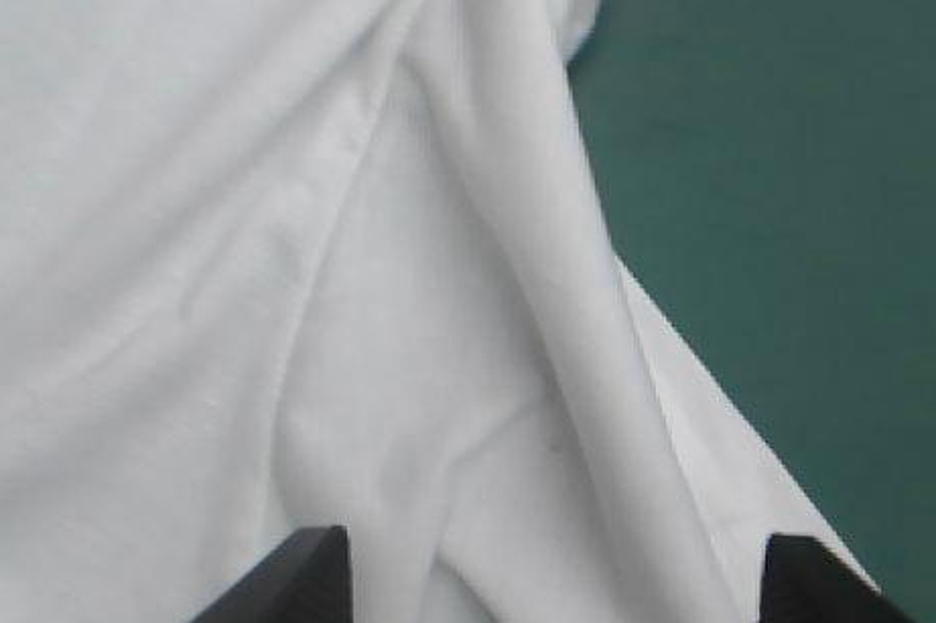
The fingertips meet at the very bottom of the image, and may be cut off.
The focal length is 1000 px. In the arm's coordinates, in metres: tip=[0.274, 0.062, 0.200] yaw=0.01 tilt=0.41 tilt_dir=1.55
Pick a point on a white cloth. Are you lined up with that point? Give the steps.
White cloth: at (254, 264)
Where the gripper would land: (540, 497)
Gap right in the image ≈ -0.069 m
Gap up in the image ≈ 0.054 m
Image right, in the arm's axes = (cos(yaw), sin(yaw)) = (cos(0.01), sin(0.01)) = (1.000, 0.010)
Image up, in the arm's axes = (-sin(yaw), cos(yaw)) = (-0.010, 1.000)
Move = gap right × image right + gap up × image up = -0.069 × (1.000, 0.010) + 0.054 × (-0.010, 1.000) = (-0.070, 0.053) m
New position = tip + move = (0.274, 0.062) + (-0.070, 0.053) = (0.204, 0.115) m
Length of the move = √((-0.070)² + 0.053²) = 0.088 m
Lined up (within 0.02 m)? 0.088 ≥ 0.02, so no
